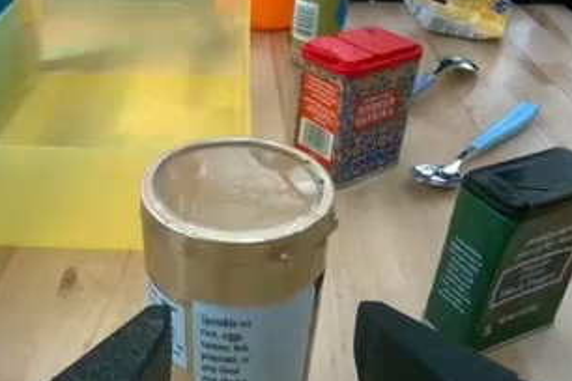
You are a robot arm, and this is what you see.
To turn away from the green tin @ x=529, y=198, should the wrist camera pan left or right?
Left
Compared with the left side of the image, does the right side show less or more of the green tin @ x=529, y=198?
More
